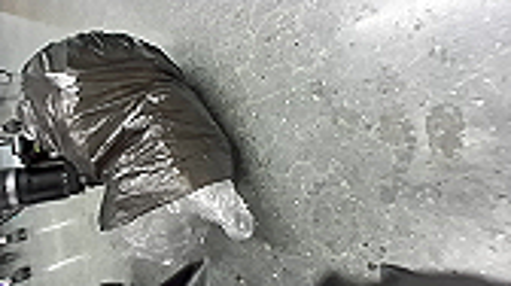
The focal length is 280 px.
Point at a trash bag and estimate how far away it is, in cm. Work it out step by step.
Location: (114, 114)
Edges: (60, 40), (172, 199)
Span in the image = √((172 − 60)² + (199 − 40)²) = 194 px
True span ≈ 22.7 cm
Depth = focal length × true span / span in the image = 280 × 22.7 / 194 = 32.8 cm
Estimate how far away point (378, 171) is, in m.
0.277
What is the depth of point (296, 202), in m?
0.339
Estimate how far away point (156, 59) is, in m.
0.342
